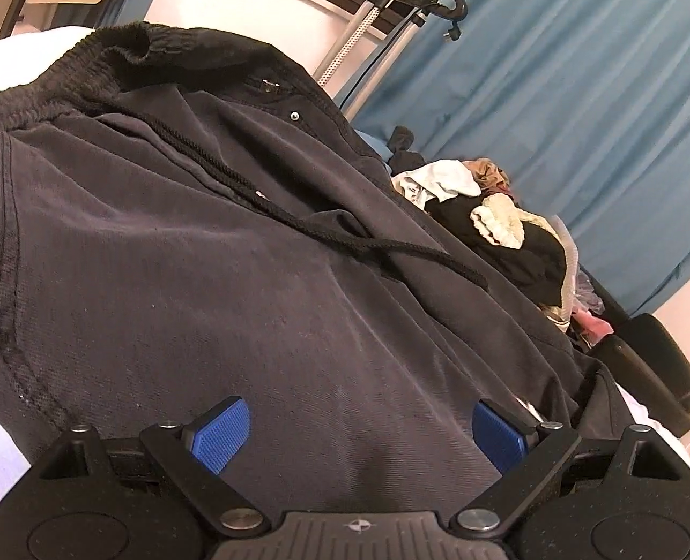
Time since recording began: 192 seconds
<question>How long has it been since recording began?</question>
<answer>It has been 192 seconds since recording began.</answer>
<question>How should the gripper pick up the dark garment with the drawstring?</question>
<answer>Pinch a fold of fabric and lift gently</answer>
<question>For this photo, is the metal stand seen at (361,26) or the spot at pixel (305,186) closer to the camera?</question>
<answer>The spot at pixel (305,186)</answer>
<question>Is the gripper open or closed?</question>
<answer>The gripper is open, with a wide gap between its two fingers.</answer>
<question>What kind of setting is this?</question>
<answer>A room indoors with a curtain</answer>
<question>How far away from the viewer does the spot at pixel (666,248) sit?</question>
<answer>About 144.5 centimeters</answer>
